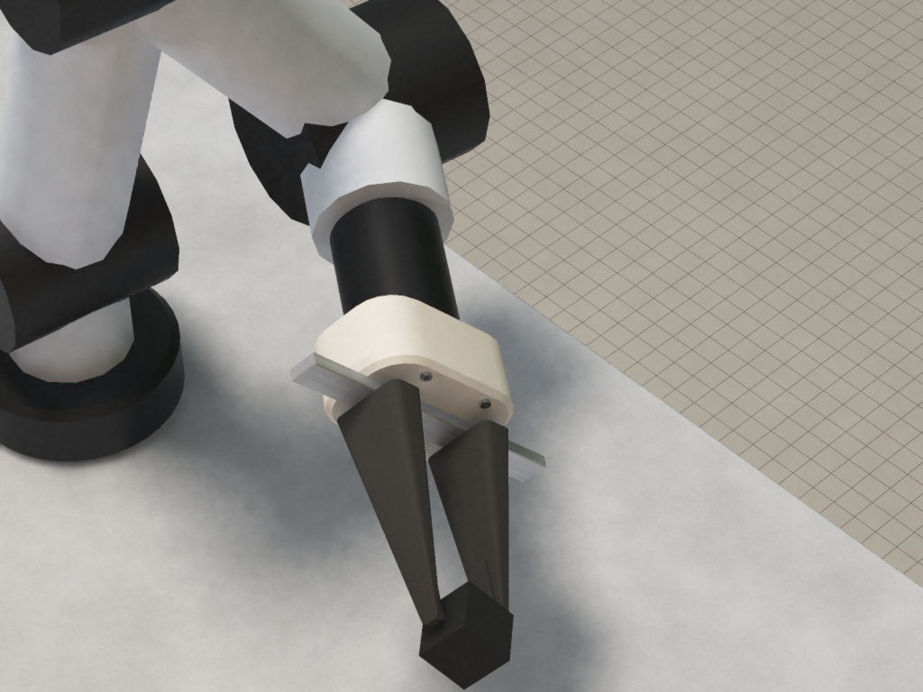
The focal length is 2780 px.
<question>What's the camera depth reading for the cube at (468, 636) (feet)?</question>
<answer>3.4 feet.</answer>
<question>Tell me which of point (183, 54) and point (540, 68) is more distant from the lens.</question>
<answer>Point (540, 68).</answer>
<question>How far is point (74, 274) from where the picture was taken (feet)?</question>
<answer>4.1 feet.</answer>
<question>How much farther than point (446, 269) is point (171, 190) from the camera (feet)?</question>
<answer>1.0 feet.</answer>
